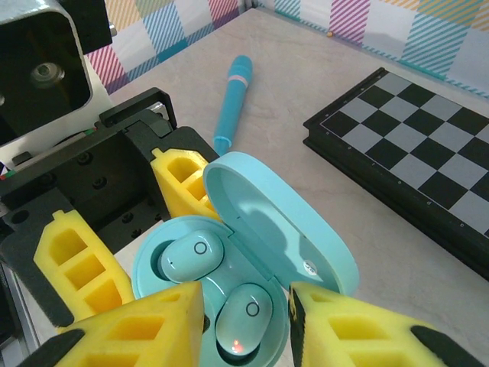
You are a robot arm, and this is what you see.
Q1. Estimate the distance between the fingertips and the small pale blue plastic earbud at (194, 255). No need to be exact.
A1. 2 cm

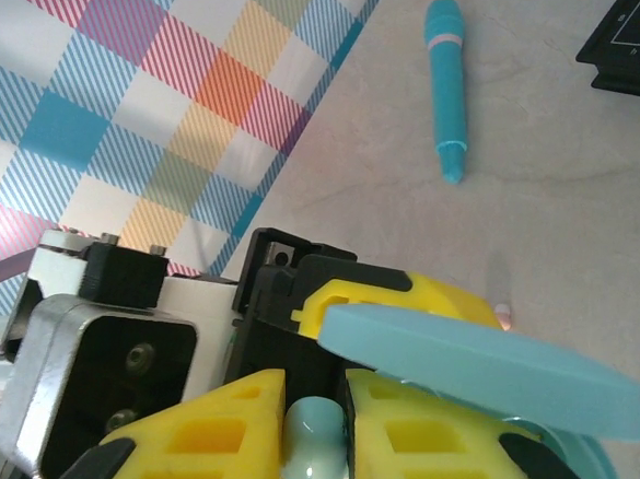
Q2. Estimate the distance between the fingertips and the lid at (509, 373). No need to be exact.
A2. 4 cm

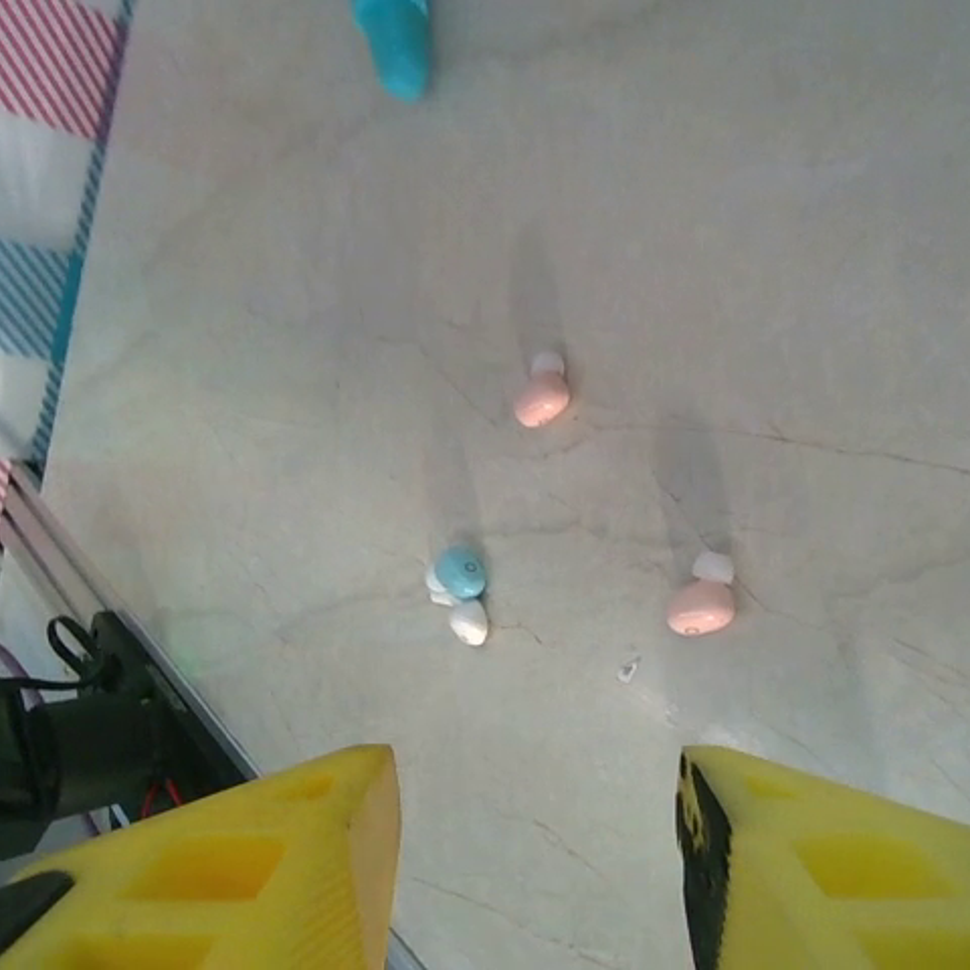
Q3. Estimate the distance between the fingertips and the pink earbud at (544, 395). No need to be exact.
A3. 20 cm

